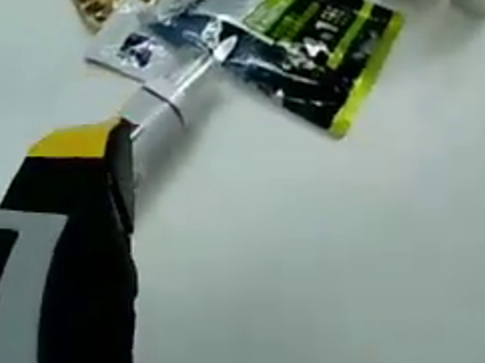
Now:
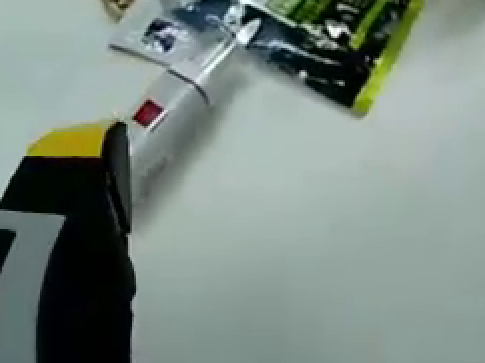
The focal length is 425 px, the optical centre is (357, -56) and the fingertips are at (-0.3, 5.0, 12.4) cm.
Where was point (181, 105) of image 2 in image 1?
[155, 123]
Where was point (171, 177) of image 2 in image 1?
[145, 195]
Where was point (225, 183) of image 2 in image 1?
[206, 199]
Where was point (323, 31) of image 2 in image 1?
[302, 49]
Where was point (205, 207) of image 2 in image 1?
[184, 223]
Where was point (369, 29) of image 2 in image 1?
[348, 48]
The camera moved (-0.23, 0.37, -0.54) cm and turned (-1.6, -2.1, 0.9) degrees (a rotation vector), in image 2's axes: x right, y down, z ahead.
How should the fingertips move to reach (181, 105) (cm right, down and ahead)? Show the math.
Match in image 1: (155, 123)
Lens distortion: too large to triangulate
Estimated depth: about 19.2 cm
Right of the camera: about -9.0 cm
Down from the camera: about 8.2 cm
From the fingertips = (right, down, depth) - fingertips = (-9.0, 8.2, 19.2) - (-0.3, 5.0, 12.4) = (-8.7, 3.2, 6.8) cm
Between the fingers? no
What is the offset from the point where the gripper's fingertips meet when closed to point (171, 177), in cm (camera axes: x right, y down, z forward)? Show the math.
Match in image 1: (145, 195)
Lens distortion: too large to triangulate
Estimated depth: about 18.2 cm
Right of the camera: about -9.7 cm
Down from the camera: about 12.1 cm
From the fingertips = (right, down, depth) - fingertips = (-9.7, 12.1, 18.2) - (-0.3, 5.0, 12.4) = (-9.4, 7.1, 5.8) cm
Between the fingers? no
